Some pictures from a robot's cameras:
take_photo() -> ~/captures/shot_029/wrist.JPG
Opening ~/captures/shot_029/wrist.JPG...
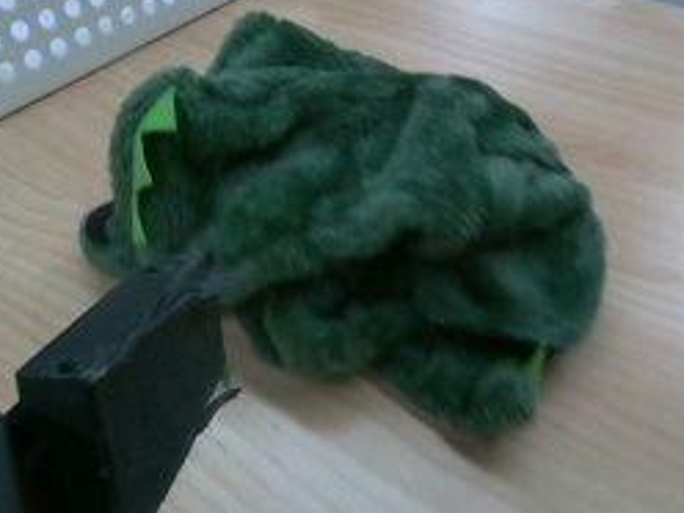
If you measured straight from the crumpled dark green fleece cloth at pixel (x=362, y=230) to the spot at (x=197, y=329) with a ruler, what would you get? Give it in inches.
4.0 in
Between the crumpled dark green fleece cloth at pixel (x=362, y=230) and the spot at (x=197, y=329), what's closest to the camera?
the spot at (x=197, y=329)
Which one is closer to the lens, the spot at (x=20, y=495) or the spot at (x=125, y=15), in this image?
the spot at (x=20, y=495)
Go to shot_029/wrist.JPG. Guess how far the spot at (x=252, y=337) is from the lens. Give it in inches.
8.1 in
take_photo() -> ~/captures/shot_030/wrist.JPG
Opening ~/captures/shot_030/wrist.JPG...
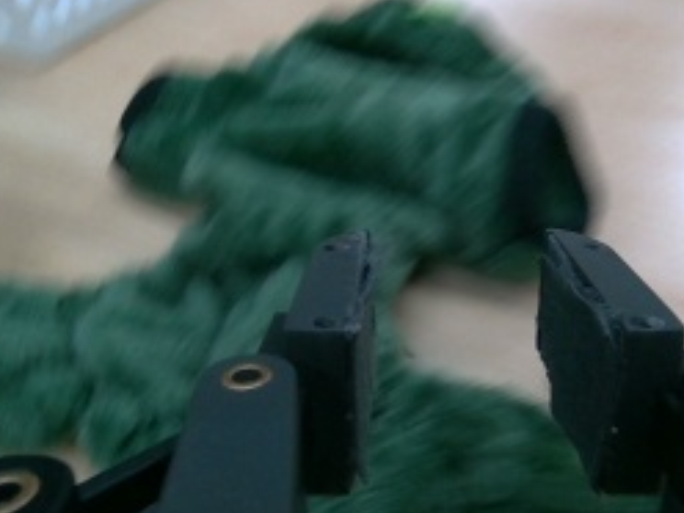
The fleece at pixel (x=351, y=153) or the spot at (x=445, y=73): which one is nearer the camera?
the fleece at pixel (x=351, y=153)
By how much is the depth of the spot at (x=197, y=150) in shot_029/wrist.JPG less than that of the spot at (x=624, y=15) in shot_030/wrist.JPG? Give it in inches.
4.3 in
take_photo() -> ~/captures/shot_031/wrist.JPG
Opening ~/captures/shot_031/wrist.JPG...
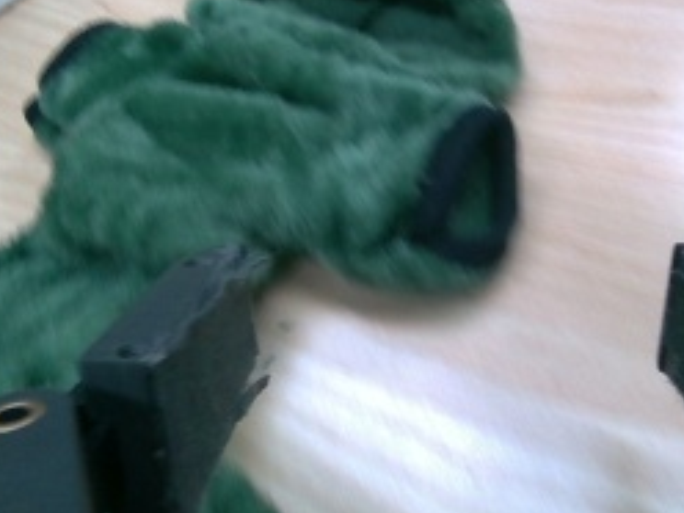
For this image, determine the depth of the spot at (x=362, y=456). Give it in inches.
5.6 in
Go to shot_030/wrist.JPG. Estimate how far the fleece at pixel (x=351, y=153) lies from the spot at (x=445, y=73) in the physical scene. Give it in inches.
2.6 in
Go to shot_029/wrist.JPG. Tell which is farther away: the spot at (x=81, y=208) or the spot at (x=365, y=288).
the spot at (x=81, y=208)
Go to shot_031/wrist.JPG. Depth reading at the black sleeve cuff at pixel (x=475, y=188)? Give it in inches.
6.6 in
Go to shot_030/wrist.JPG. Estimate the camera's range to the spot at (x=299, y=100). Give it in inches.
9.1 in
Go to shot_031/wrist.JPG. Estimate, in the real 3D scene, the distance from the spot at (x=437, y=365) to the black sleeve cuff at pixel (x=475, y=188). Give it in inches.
2.0 in
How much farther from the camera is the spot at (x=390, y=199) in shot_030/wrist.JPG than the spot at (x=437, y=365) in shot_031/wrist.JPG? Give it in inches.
2.1 in
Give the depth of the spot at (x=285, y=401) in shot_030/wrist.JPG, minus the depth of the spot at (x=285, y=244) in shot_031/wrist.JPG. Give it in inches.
-4.1 in
